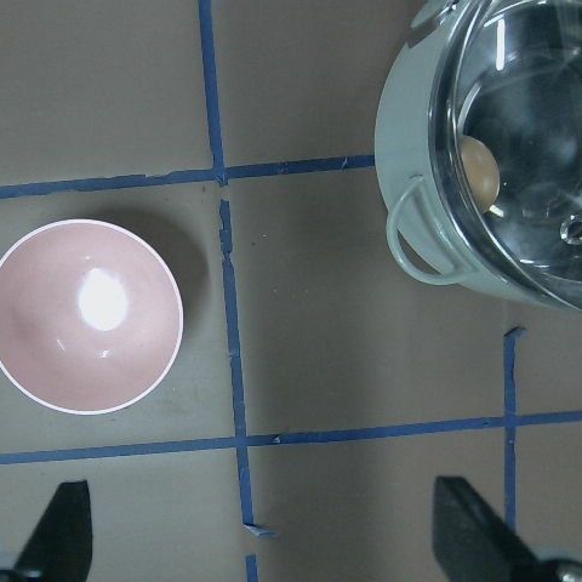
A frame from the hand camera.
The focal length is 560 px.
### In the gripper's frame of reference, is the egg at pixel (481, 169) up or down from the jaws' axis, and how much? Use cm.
Up 11.6 cm

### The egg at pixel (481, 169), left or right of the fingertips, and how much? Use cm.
Right 16.9 cm

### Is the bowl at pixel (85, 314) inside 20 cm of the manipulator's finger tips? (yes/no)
No

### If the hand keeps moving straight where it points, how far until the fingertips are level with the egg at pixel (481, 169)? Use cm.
24.1 cm

